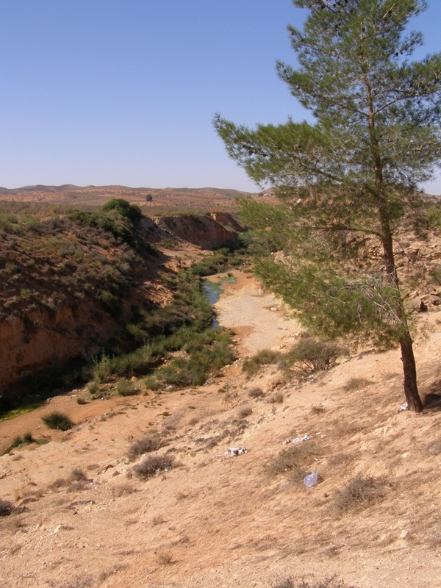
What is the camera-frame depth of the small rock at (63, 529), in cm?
757.0
